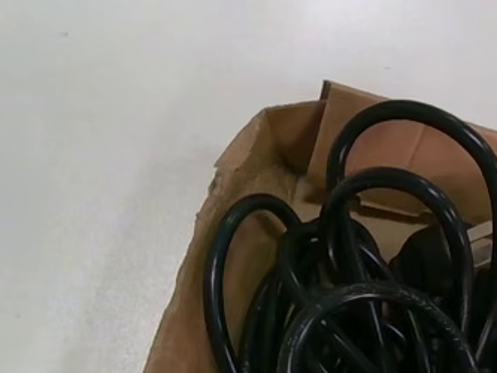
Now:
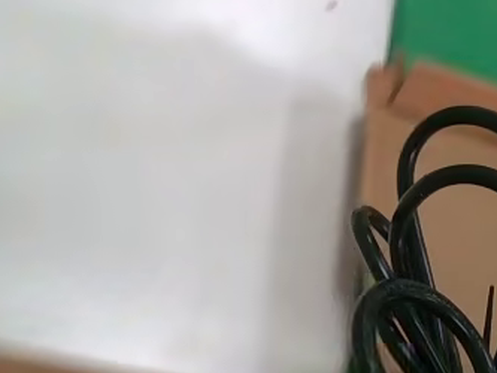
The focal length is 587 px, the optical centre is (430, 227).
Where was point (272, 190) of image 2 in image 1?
out of view
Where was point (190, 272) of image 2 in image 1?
[461, 63]
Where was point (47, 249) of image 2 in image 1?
[326, 34]
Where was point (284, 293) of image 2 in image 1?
out of view
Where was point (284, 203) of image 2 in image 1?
out of view
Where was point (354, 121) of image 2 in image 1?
out of view
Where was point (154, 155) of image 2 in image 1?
out of view
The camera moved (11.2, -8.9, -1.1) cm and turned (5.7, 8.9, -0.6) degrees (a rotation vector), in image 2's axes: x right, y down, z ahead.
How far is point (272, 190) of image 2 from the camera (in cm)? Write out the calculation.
In image 1: out of view, so can't triangulate
Depth by eye ≈ 40.5 cm
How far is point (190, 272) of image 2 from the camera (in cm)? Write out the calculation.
In image 1: (461, 63)
Lens distortion: small
Corrected for the turn = (461, 63) rotated by (-5.7, -8.9, 0.6) degrees = (371, 124)
Parallax in x = 371 − 190 = 181 px
Pixels from centre = 371 − 430 = -59 px
Depth = (focal length × move right − pixels from centre × move ahead) / parallax = (587 × 11.2 − (-59) × (-1.1)) / 181 = (6574.4 − 64.9) / 181 = 6509.5 / 181 = 36.0 cm
